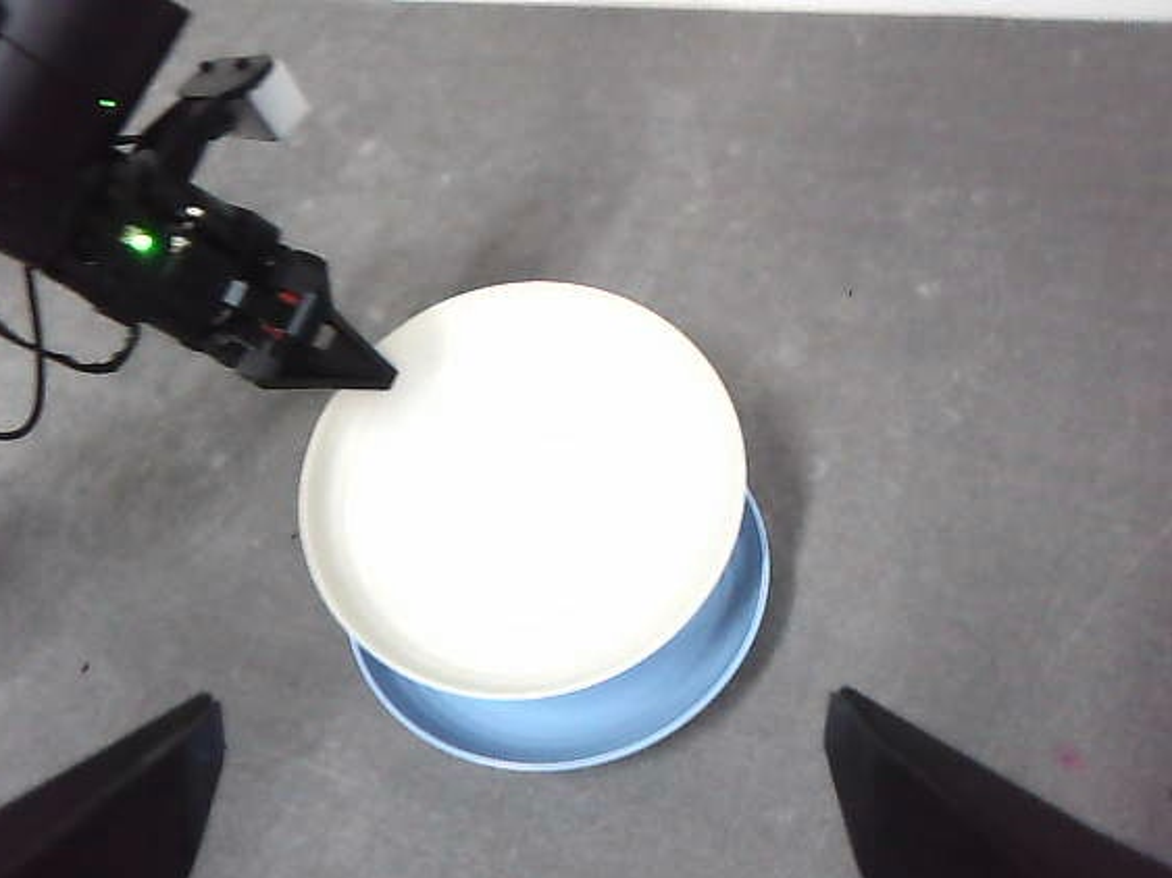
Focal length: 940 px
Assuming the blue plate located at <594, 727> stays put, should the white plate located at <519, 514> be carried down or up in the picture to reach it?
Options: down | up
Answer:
down
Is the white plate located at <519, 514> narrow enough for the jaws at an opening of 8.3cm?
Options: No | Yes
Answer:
No
